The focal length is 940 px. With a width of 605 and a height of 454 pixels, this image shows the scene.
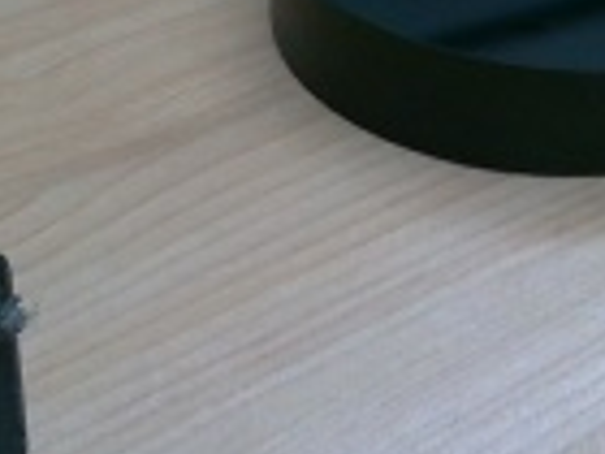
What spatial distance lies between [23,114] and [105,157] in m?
0.031

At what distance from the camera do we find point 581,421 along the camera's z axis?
0.178 metres

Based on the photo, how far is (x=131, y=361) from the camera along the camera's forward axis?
7.49 inches

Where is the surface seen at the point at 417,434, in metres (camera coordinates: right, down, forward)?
(0.022, 0.039, 0.176)

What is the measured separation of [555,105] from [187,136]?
9.2 centimetres

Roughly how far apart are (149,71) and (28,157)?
0.150 feet

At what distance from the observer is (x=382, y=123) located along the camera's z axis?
0.780 ft

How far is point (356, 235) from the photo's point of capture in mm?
215

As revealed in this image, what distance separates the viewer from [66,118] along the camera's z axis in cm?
25.0

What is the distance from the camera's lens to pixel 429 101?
226 mm

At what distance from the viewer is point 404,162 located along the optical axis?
0.771 feet

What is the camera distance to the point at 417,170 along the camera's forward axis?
0.232 m

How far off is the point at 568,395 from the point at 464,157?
0.071m

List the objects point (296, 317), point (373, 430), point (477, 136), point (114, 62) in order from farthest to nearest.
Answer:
point (114, 62)
point (477, 136)
point (296, 317)
point (373, 430)

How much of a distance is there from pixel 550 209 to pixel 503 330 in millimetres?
41

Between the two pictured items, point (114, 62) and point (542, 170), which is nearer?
point (542, 170)

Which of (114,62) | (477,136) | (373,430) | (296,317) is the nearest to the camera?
(373,430)

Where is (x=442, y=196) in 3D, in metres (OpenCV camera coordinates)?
(0.034, -0.007, 0.225)

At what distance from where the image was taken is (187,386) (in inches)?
7.29

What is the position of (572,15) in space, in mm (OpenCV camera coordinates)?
(81, -63, 281)

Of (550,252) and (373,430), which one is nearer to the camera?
(373,430)

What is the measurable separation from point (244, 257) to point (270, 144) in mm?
40
